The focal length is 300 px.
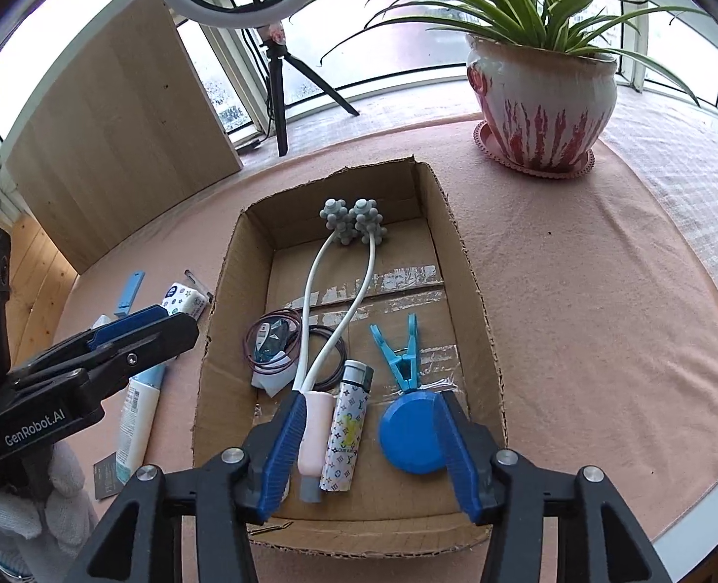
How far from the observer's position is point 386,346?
19.8 cm

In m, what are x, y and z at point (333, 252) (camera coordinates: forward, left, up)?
(0.275, 0.023, 0.035)

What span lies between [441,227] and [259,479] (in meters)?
0.196

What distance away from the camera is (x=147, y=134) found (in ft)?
1.236

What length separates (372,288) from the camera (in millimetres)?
241

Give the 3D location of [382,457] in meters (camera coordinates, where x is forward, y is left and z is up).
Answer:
(0.170, -0.014, -0.104)

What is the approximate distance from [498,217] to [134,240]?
615 mm

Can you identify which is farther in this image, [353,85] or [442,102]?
[353,85]

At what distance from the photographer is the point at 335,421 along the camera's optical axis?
175 millimetres

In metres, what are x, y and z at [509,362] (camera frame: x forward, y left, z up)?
(0.186, -0.103, -0.047)

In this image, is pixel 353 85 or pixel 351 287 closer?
pixel 351 287

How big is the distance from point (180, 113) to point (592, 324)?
594 mm

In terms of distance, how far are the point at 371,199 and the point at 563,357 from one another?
0.663ft

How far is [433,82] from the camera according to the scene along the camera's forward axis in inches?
18.78

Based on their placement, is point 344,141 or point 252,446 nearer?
point 252,446

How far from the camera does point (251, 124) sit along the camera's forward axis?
532 mm

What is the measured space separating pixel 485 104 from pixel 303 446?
0.335m

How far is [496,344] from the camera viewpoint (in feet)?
0.642

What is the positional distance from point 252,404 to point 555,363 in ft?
0.737

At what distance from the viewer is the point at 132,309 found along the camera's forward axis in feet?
1.165

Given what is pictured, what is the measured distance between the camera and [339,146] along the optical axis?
40.0 cm

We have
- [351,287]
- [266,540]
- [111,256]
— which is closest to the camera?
[266,540]

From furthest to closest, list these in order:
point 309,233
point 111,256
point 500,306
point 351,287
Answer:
1. point 111,256
2. point 309,233
3. point 351,287
4. point 500,306
